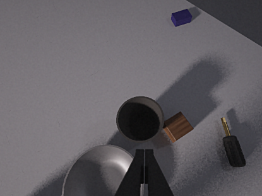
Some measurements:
Camera-to-cube @ (177,127) range? In m, please. Digits only.
0.259
The gripper needs to line up with the bowl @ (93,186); what side-to-side move does that take? In m, please.
left: 0.094
For a student exercise: find the displacement, in the gripper frame, from the fingertips to the block @ (181,17). In m, please.
right: 0.098, up: 0.198, forward: 0.320
